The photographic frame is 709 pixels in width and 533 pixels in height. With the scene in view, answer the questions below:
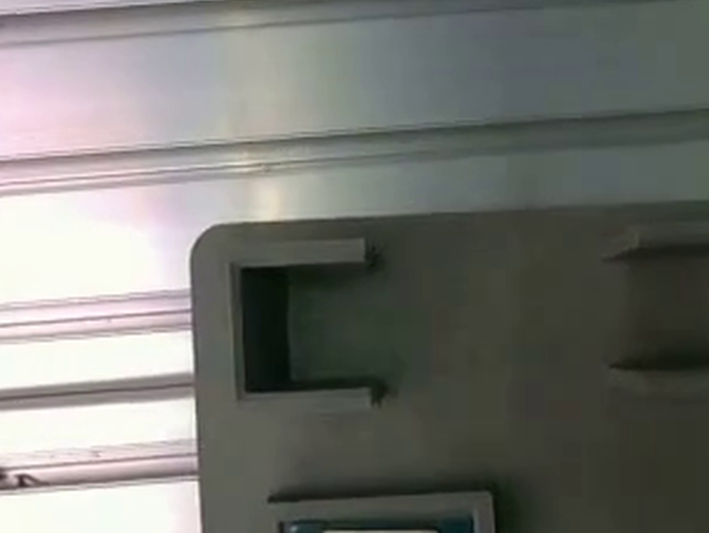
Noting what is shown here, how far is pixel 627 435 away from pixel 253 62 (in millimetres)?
141

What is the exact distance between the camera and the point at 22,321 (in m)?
0.258

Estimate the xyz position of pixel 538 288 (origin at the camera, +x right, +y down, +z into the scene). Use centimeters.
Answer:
(4.9, 0.6, 24.2)

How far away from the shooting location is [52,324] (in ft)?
0.843

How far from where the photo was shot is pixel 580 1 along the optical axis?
0.253 m

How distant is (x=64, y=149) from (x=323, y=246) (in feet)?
0.297

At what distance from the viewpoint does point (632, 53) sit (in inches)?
9.87

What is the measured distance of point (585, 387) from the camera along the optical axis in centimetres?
24.0

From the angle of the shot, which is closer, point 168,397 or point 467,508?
point 467,508

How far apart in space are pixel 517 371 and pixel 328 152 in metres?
0.078

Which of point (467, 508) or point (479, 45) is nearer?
point (467, 508)

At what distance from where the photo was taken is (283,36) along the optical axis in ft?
0.841

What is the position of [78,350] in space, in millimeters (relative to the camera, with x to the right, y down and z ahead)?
(-73, 23, 255)

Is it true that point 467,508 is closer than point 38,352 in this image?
Yes

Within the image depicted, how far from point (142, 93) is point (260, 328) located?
79mm

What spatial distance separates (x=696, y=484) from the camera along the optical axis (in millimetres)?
238

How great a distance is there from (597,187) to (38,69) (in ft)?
0.507

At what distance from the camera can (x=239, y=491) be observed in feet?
0.801

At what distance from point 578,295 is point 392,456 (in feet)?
0.211

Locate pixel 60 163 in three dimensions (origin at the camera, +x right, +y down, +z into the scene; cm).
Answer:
(-7.9, -2.8, 25.9)

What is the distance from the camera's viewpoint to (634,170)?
24.8cm
